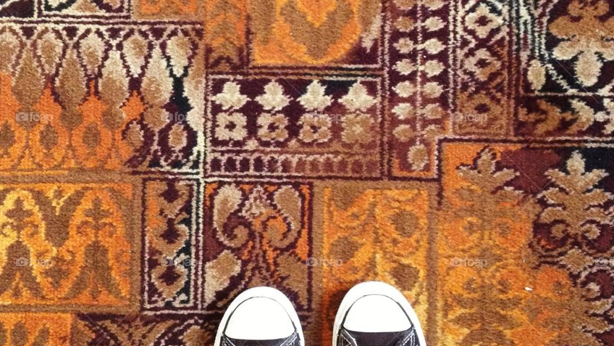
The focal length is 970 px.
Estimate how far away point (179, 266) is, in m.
1.100
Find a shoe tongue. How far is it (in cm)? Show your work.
Location: (377, 344)
Endpoints: (356, 344), (398, 342)
Size in the image = √((398 - 356)² + (344 - 342)²) = 42 px
Actual size ≈ 4.8 cm
Depth = focal length · actual size / size in the image = 970 · 4.8 / 42 = 110.9 cm
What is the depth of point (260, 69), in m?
1.096
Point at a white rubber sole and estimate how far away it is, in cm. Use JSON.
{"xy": [237, 303], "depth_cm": 109.1}
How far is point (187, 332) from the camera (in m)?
1.101
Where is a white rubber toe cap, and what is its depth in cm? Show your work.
Location: (376, 315)
Endpoints: (346, 314), (408, 318)
Size in the image = √((408 - 346)² + (318 - 314)²) = 62 px
Actual size ≈ 6.9 cm
Depth = focal length · actual size / size in the image = 970 · 6.9 / 62 = 108.0 cm
